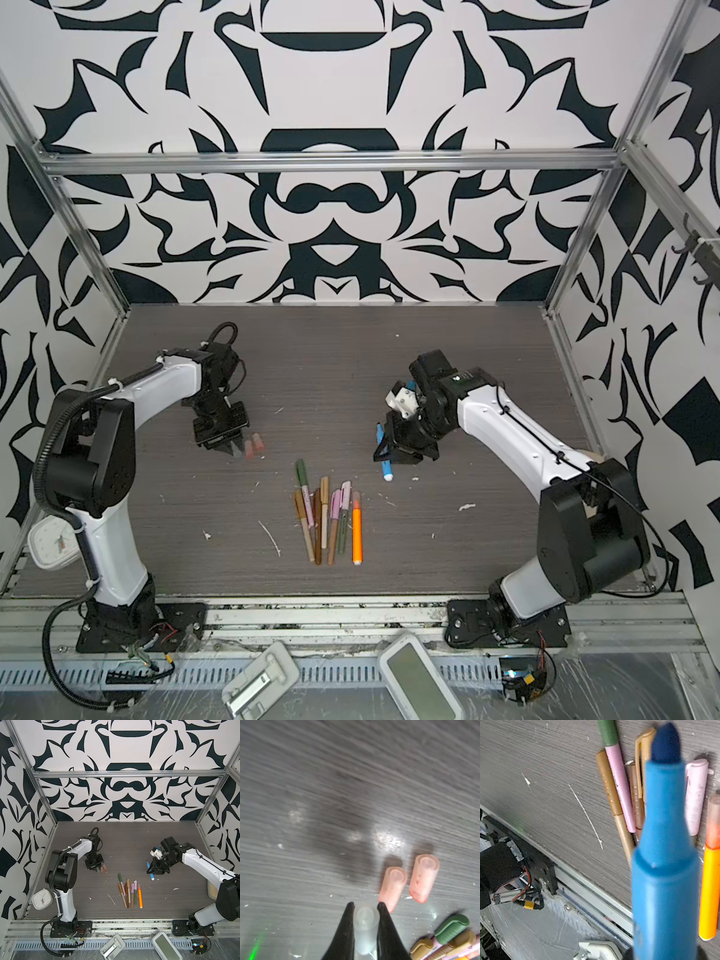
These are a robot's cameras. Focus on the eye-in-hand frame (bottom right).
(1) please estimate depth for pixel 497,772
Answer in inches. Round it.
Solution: 19 inches.
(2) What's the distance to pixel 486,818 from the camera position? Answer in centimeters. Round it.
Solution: 60 centimeters.
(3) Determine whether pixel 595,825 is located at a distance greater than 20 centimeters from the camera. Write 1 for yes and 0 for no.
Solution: 1
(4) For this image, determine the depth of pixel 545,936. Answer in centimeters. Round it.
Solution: 66 centimeters.
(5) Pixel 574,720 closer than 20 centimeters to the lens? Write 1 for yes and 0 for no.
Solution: 0
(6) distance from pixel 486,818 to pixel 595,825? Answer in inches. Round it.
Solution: 13 inches.
